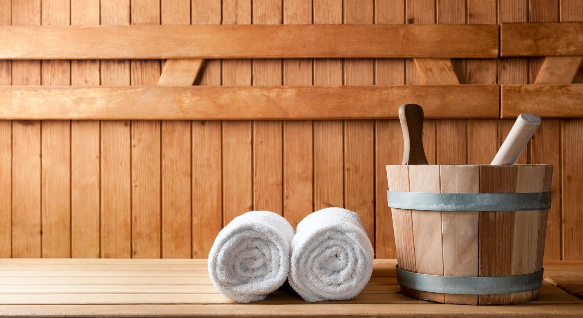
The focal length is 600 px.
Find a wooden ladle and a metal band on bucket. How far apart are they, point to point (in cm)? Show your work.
Wooden ladle: at (412, 134), depth ≈ 104.8 cm
Metal band on bucket: at (469, 201), depth ≈ 90.1 cm
Offset in the image plane ≈ 12.0 cm
Depth offset = 104.8 − 90.1 = 14.7 cm
Straight-line distance = √(offset in the image plane² + depth offset²) = √(12.0² + 14.7²) = 19.0 cm
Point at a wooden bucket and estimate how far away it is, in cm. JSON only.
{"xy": [470, 230], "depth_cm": 90.6}
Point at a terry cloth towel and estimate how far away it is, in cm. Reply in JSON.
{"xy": [330, 256], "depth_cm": 94.6}
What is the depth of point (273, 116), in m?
1.277
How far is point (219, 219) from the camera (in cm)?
129.9
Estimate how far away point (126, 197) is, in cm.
130.4
